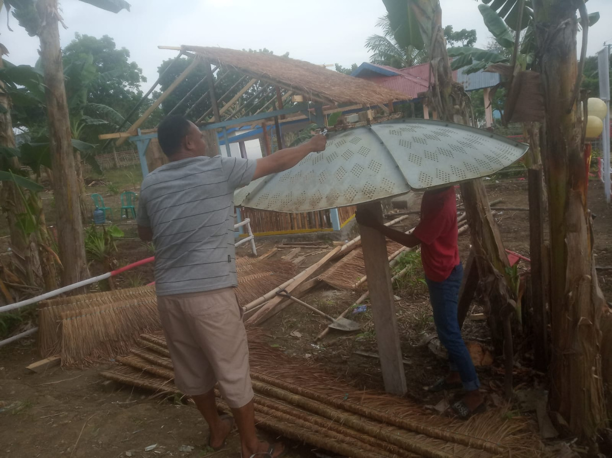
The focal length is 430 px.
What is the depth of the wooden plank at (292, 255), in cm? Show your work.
Opposite edges: (284, 260), (300, 247)
Physical size ≈ 36.0 cm
Size in the image = sqrt((300 - 284)^2 + (260 - 247)^2) = 21 px
Depth = focal length * physical size / size in the image = 430 * 36.0 / 21 = 737.1 cm
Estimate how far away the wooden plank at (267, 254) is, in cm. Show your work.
Opposite edges: (259, 260), (277, 248)
Physical size ≈ 38.1 cm
Size in the image = sqrt((277 - 259)^2 + (260 - 248)^2) = 22 px
Depth = focal length * physical size / size in the image = 430 * 38.1 / 22 = 744.7 cm
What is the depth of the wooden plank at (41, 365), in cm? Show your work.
Opposite edges: (28, 370), (60, 357)
Physical size ≈ 31.6 cm
Size in the image = sqrt((60 - 28)^2 + (370 - 357)^2) = 35 px
Depth = focal length * physical size / size in the image = 430 * 31.6 / 35 = 388.2 cm
